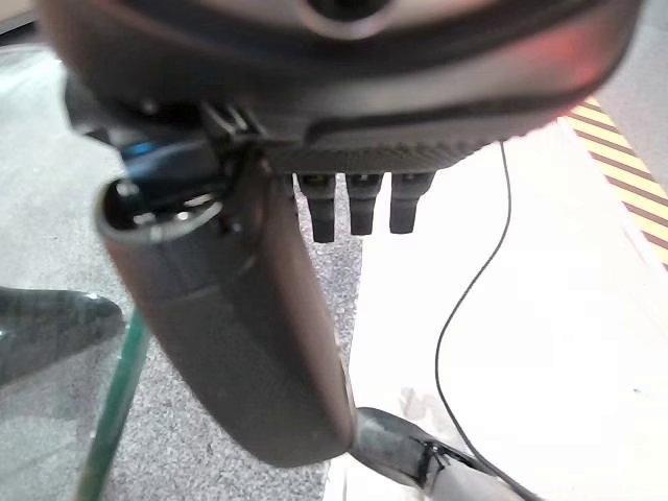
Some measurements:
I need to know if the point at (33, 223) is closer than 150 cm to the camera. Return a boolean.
True
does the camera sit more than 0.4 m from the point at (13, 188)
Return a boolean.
True
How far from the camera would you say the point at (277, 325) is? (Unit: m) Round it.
0.06 m
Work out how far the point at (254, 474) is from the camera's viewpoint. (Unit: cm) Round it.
45 cm
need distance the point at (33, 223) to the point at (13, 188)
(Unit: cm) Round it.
16 cm
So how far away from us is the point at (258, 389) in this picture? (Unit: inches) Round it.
3 in
